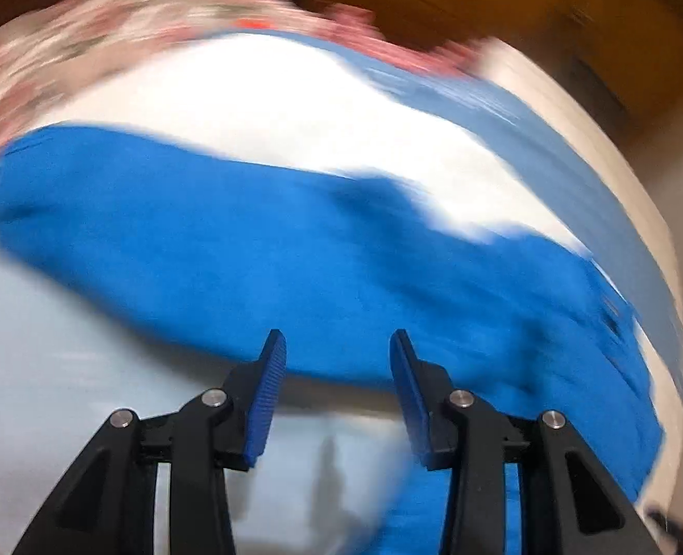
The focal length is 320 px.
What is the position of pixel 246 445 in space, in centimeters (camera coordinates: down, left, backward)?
(3.9, 2.2, -6.4)

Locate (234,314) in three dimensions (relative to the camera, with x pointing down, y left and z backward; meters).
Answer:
(0.022, 0.061, -0.174)

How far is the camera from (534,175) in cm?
37.4

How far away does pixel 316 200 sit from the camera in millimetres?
223

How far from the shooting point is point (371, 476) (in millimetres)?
189

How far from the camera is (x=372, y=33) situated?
0.817 meters

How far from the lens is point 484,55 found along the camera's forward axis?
0.663 m

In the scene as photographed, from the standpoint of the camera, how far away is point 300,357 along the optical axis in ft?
0.552

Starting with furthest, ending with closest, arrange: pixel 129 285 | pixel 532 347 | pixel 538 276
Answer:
1. pixel 538 276
2. pixel 532 347
3. pixel 129 285

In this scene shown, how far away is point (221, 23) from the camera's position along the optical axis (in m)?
0.785

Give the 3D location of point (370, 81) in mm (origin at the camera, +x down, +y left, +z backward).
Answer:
(-245, -37, -344)

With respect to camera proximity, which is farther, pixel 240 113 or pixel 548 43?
pixel 548 43

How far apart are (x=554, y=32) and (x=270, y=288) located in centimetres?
219.3

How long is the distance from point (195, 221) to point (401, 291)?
143 mm

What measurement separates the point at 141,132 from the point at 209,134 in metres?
0.066

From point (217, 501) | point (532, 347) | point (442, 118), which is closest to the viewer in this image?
point (217, 501)

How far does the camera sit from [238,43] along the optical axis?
0.312 metres

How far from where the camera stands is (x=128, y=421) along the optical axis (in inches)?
2.51

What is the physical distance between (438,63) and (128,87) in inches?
37.19

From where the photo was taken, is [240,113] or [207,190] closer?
[207,190]

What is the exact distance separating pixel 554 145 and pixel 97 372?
0.694 m

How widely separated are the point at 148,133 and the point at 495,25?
191.0 centimetres

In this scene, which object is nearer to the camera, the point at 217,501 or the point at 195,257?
the point at 217,501
